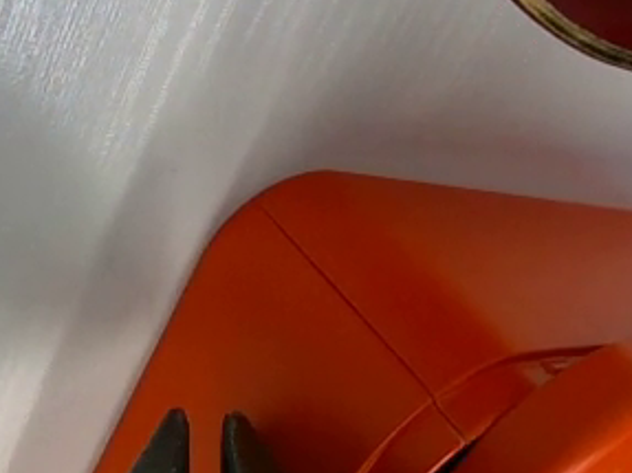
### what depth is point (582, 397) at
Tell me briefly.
The image puts point (582, 397) at a depth of 13.1 cm.

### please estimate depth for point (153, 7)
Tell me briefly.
Measured from the camera, point (153, 7) is 12.2 cm away.

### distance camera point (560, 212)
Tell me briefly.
The z-distance from the camera to point (560, 212) is 21.7 cm.

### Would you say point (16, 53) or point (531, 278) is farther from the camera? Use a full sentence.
Looking at point (16, 53) and point (531, 278), the one further back is point (531, 278).

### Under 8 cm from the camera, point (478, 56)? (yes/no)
No.

